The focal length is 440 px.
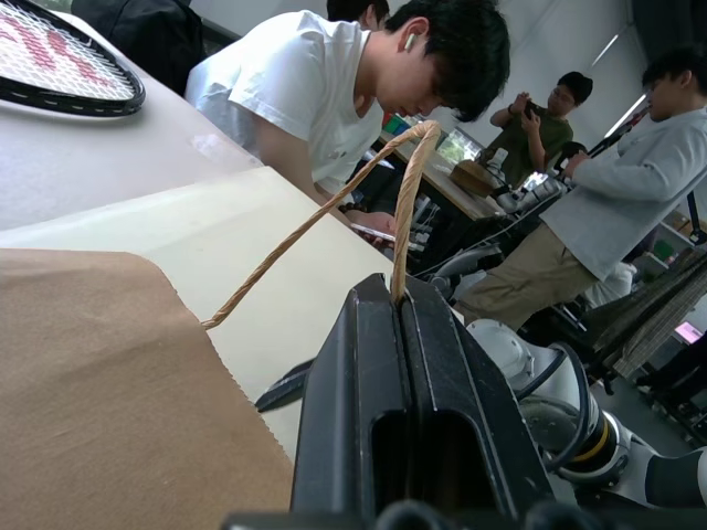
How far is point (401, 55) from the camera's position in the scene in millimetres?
764

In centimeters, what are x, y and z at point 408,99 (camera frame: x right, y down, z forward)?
(10.2, -31.0, 80.1)

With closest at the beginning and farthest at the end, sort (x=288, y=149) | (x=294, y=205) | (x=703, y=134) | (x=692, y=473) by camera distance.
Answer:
(x=692, y=473)
(x=294, y=205)
(x=288, y=149)
(x=703, y=134)

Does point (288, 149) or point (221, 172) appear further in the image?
point (288, 149)

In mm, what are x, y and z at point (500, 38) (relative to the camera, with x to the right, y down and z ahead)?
(252, -391, 731)

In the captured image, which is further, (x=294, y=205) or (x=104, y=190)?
(x=294, y=205)

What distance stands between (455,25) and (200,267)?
1.998ft

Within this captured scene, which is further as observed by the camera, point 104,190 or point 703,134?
point 703,134

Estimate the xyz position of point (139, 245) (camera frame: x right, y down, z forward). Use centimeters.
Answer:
(-16.5, -1.7, 33.5)

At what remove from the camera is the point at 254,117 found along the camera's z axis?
2.447 feet

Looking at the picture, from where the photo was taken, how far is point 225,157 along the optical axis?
1.909 feet

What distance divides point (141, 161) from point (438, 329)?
1.464 ft

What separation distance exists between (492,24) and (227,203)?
55.5cm

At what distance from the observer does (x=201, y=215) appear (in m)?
0.43

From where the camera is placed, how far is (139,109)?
51.8 centimetres

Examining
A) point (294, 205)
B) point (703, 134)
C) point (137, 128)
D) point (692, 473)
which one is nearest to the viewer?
point (692, 473)

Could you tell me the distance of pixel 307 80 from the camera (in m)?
0.73

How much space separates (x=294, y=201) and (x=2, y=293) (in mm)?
448

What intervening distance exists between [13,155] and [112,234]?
0.318ft

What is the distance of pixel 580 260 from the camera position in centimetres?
141.5

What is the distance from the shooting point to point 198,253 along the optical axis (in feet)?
1.25

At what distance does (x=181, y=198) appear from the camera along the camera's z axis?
1.422 ft

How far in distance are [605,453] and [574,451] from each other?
4.7cm
